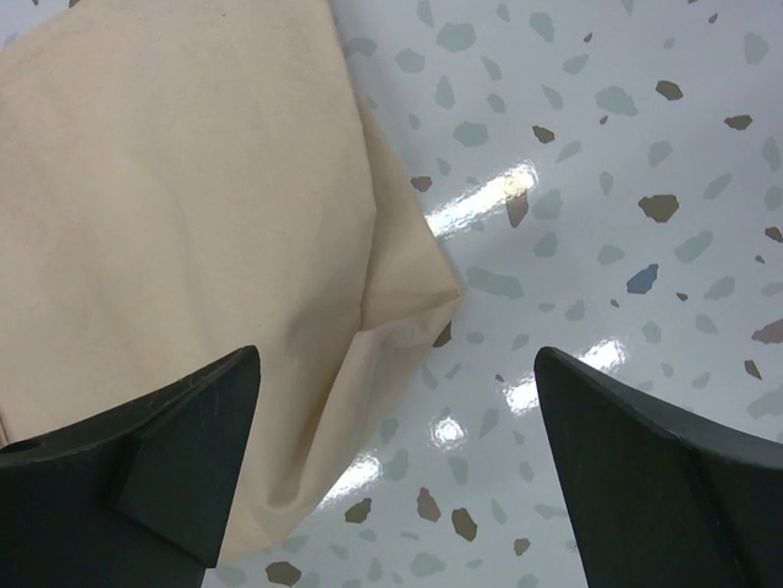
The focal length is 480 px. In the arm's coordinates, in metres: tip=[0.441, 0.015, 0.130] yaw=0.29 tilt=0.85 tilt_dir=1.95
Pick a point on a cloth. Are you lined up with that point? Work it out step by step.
Cloth: pixel (204, 199)
Going straight down, the gripper lands at: (420, 331)
Error right in the picture ≈ -0.117 m
Error up in the picture ≈ 0.070 m
Picture right, in the arm's axes = (cos(yaw), sin(yaw)) = (cos(0.29), sin(0.29)) = (0.958, 0.286)
Picture up, in the arm's axes = (-sin(yaw), cos(yaw)) = (-0.286, 0.958)
Move = error right × picture right + error up × picture up = -0.117 × (0.958, 0.286) + 0.070 × (-0.286, 0.958) = (-0.132, 0.034) m
New position = tip + move = (0.441, 0.015) + (-0.132, 0.034) = (0.309, 0.049) m
Length of the move = √((-0.132)² + 0.034²) = 0.136 m
Lined up (within 0.02 m)? 0.136 ≥ 0.02, so no
